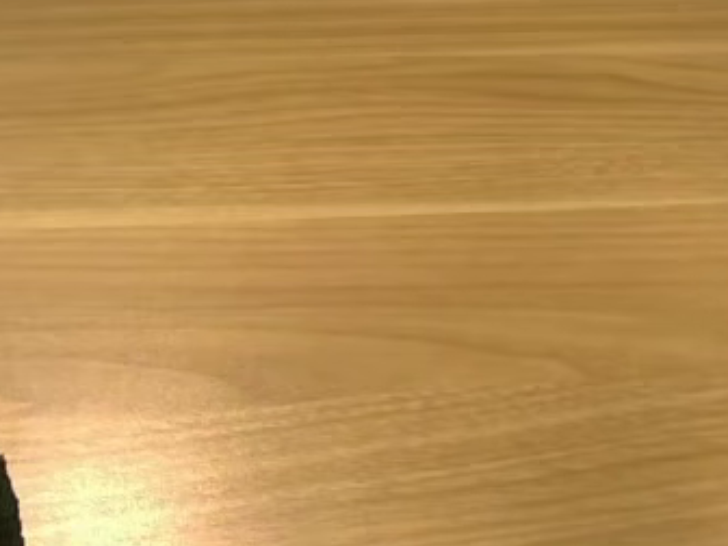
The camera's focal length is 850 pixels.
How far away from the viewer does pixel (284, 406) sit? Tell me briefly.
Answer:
Pixel (284, 406) appears at a camera distance of 25.5 cm.
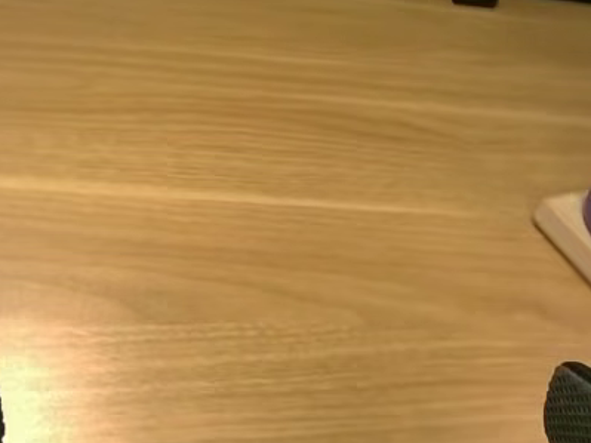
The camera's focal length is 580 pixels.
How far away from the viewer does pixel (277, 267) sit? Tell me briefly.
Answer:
Pixel (277, 267) appears at a camera distance of 28.4 cm.
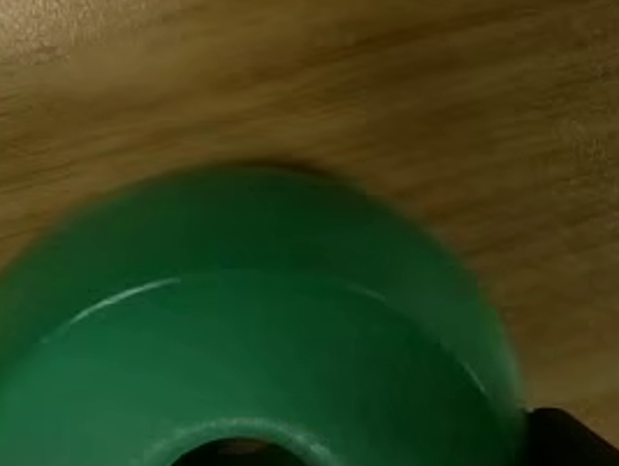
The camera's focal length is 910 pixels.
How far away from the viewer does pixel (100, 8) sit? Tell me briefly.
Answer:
Pixel (100, 8) appears at a camera distance of 8.3 cm.
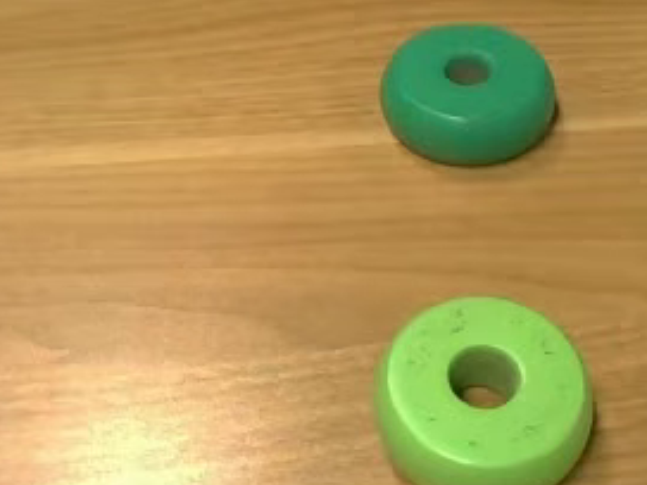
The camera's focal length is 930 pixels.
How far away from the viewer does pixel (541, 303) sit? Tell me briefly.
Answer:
Pixel (541, 303) appears at a camera distance of 26.3 cm.
